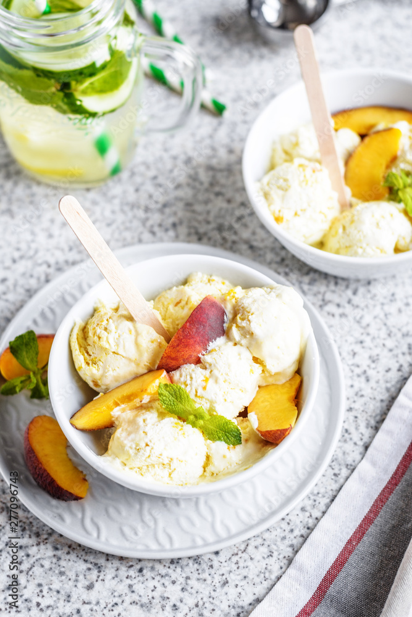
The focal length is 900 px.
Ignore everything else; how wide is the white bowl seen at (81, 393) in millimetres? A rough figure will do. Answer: About 140mm.
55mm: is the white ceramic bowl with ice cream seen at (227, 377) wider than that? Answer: yes
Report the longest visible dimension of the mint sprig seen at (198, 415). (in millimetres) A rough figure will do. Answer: Around 49mm long.
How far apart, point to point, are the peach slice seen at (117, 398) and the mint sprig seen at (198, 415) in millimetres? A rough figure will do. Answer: Roughly 44mm in a straight line.
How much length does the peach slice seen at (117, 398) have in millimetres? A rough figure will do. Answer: I make the peach slice seen at (117, 398) about 54mm.
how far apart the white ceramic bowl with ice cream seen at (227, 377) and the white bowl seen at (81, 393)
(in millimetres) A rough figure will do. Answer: I'd say 82mm.
